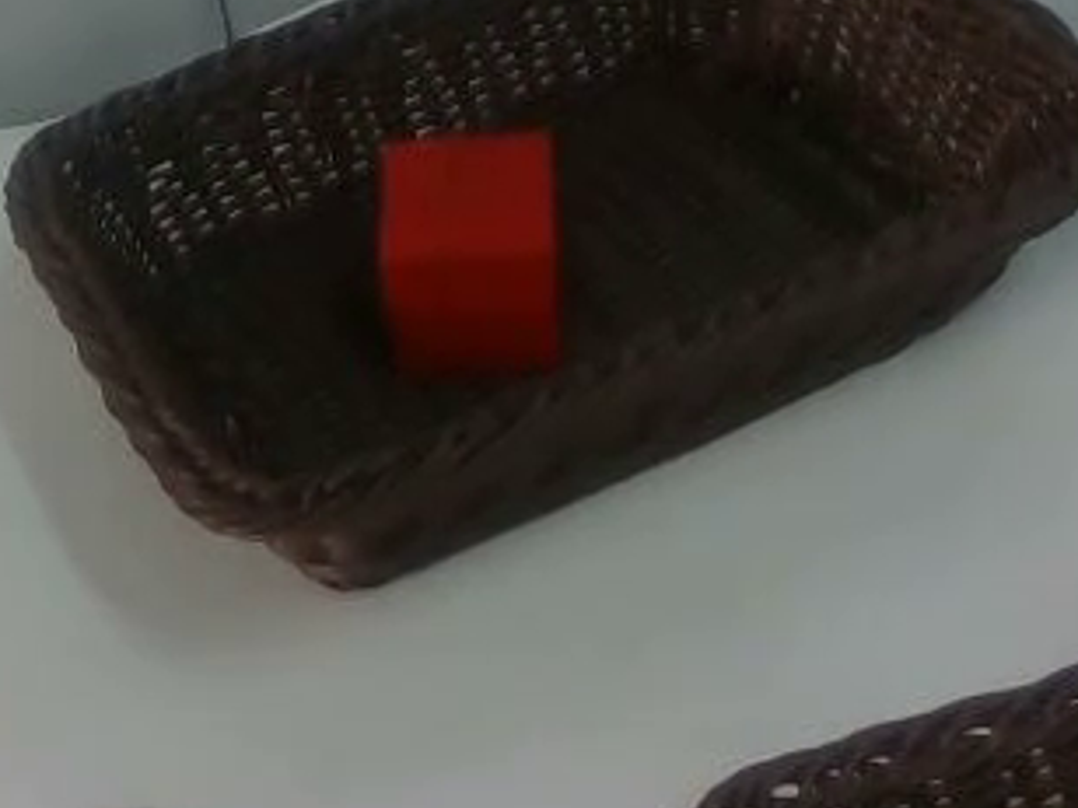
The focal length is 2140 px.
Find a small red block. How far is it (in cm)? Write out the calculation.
Location: (470, 243)
Opposite edges: (462, 138), (474, 372)
Span in the image = sqrt((474 - 462)^2 + (372 - 138)^2) = 234 px
Real span ≈ 6.8 cm
Depth = focal length * real span / span in the image = 2140 * 6.8 / 234 = 62.2 cm
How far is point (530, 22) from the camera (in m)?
0.696
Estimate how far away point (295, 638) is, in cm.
59.8
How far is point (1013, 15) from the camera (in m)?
0.630
